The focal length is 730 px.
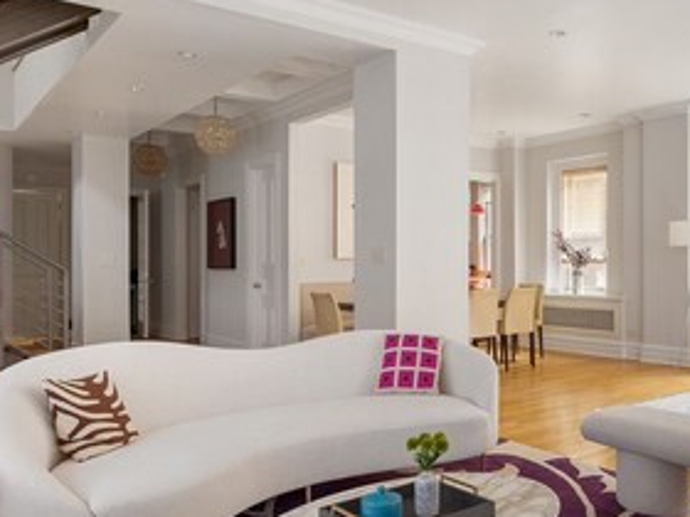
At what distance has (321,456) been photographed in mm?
3366

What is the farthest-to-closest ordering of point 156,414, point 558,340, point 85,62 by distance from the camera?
point 558,340 > point 85,62 > point 156,414

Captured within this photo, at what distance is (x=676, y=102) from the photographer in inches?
287

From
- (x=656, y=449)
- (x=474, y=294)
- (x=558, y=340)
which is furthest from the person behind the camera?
(x=558, y=340)

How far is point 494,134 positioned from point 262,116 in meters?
2.95

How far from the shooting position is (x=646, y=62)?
586 centimetres

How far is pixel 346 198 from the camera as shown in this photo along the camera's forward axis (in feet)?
27.8

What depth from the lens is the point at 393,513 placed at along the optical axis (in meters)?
2.10

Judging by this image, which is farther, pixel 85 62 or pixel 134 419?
pixel 85 62

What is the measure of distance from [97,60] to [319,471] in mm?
3649

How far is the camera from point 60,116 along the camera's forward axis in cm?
768

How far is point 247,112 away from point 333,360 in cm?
501

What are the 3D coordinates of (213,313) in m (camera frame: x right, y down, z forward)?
(-1.60, 0.70, 9.57)

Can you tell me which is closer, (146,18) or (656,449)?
(656,449)

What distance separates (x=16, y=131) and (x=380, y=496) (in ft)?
24.9

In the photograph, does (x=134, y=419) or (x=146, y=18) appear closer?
(x=134, y=419)

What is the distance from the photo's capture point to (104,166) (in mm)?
8697

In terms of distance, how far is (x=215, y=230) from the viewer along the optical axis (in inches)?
374

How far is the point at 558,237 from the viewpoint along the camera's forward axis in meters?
9.14

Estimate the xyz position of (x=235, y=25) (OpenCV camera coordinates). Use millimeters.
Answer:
(-648, -1433, 4673)

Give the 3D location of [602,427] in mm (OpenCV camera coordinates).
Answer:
(1220, 798, 3328)

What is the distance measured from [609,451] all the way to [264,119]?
551 cm

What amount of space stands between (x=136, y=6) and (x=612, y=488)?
3706mm
